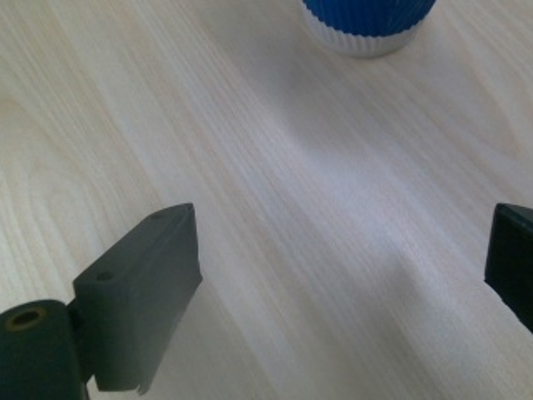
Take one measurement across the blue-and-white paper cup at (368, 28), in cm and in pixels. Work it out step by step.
True size ≈ 4.7 cm
Edges: (308, 28), (417, 28)
Apparent size = 417 − 308 = 109 px
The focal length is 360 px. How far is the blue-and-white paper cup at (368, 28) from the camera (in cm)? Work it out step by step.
Distance = focal length × true size ÷ apparent size = 360 × 4.7 ÷ 109 = 15.5 cm
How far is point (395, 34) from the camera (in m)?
0.149
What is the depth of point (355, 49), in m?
0.157
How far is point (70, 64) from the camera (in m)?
0.161
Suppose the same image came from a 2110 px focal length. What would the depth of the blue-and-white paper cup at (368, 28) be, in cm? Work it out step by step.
Distance = focal length × true size ÷ apparent size = 2110 × 4.7 ÷ 109 = 91.0 cm
